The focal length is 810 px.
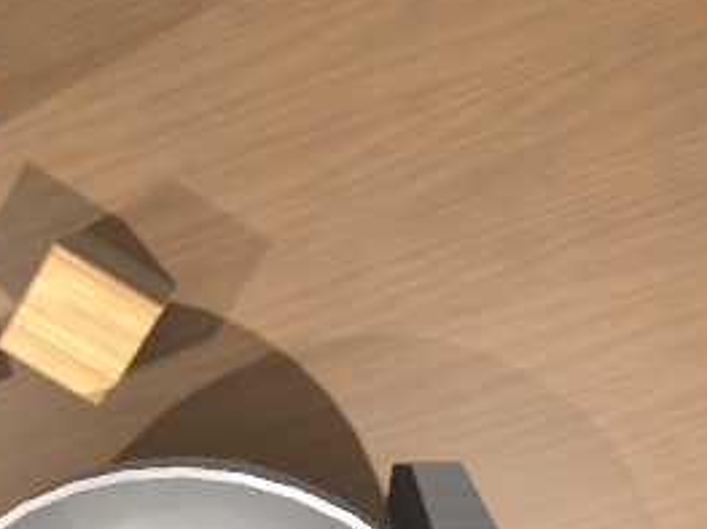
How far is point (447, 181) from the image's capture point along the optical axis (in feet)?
0.97

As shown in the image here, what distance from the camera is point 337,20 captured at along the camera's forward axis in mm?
284

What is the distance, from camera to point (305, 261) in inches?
11.62

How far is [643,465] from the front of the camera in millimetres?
319

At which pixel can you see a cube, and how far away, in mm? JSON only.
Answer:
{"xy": [84, 315], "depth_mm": 249}
